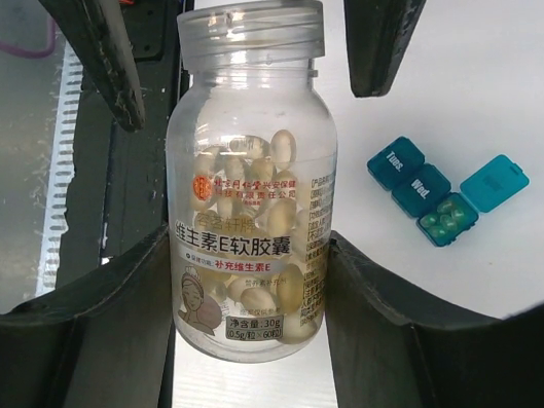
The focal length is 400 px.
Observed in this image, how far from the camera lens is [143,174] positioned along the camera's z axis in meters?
0.380

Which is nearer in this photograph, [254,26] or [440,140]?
[254,26]

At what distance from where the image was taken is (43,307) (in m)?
0.075

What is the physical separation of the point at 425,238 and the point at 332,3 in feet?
0.758

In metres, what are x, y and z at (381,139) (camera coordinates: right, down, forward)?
(0.093, -0.056, 0.346)

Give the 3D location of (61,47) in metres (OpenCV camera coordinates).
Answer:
(-0.230, -0.170, 0.421)

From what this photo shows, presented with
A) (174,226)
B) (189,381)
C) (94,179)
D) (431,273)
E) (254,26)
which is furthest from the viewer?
(94,179)

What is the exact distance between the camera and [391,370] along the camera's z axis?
0.069m

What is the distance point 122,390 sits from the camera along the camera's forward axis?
0.294 feet

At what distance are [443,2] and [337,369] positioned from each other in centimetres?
35.4

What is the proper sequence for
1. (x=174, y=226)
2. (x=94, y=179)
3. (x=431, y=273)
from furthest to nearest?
1. (x=94, y=179)
2. (x=431, y=273)
3. (x=174, y=226)

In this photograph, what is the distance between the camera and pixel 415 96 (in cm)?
34.6

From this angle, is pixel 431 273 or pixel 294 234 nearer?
pixel 294 234

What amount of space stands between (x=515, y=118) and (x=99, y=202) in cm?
37.4

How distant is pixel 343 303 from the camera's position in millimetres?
107

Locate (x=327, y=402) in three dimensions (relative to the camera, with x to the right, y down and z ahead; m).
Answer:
(0.043, 0.155, 0.322)

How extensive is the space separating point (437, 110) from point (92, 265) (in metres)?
0.339

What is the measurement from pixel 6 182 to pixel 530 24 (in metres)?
0.514

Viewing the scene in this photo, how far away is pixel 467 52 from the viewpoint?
344 millimetres

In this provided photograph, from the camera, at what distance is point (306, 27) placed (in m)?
0.098

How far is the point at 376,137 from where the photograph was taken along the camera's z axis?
347 mm

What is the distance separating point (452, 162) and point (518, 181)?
0.055 m

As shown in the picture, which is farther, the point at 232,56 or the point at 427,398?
the point at 232,56
